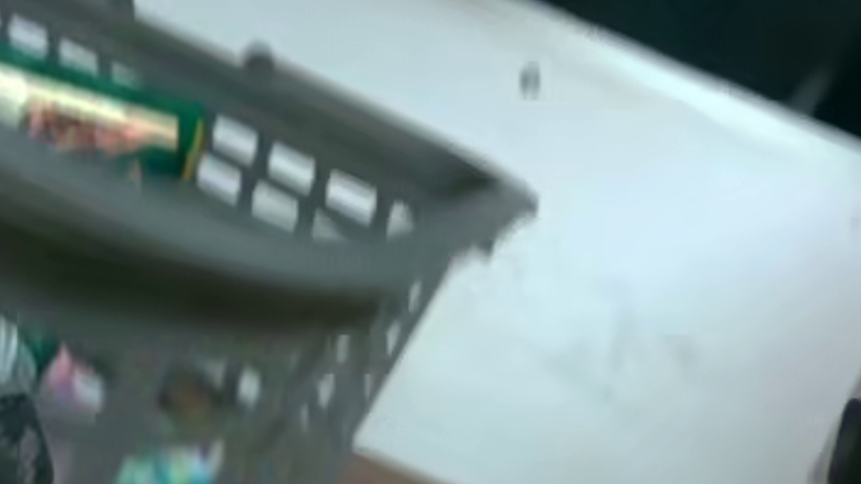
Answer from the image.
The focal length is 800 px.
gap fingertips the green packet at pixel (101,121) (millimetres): 373
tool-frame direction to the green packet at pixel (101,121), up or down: down
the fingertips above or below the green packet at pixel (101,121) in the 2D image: below
